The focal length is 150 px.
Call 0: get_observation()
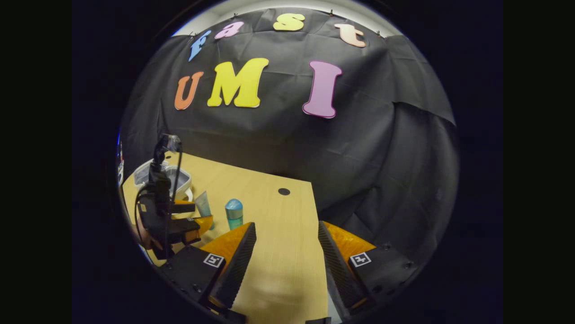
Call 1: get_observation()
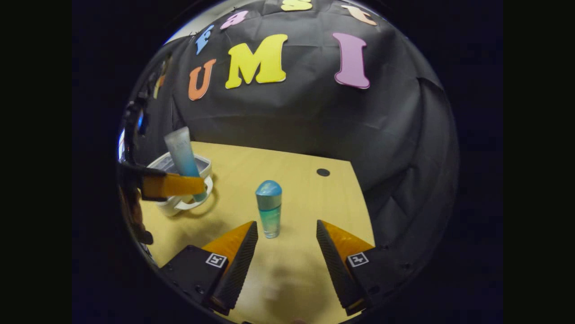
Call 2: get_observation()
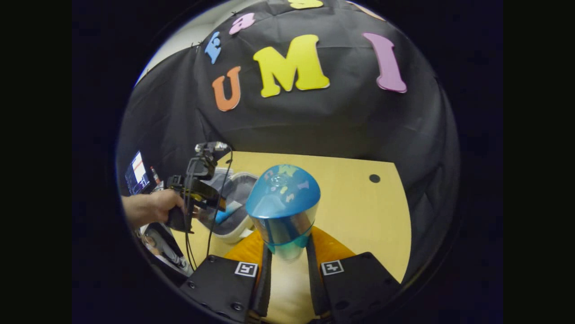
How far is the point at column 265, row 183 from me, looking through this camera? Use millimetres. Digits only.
87
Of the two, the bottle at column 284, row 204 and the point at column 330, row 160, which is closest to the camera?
bottle at column 284, row 204
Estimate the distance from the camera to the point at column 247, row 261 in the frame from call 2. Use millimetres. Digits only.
84
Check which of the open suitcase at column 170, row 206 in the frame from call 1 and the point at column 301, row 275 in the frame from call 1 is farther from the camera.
open suitcase at column 170, row 206 in the frame from call 1
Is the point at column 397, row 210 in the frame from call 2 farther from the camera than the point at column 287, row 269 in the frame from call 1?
yes
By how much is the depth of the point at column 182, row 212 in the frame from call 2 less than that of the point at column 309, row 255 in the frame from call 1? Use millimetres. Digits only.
40
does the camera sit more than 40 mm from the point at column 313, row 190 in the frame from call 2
yes
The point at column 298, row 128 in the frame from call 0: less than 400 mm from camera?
no
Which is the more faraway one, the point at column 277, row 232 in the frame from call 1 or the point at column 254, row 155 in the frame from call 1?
point at column 254, row 155 in the frame from call 1
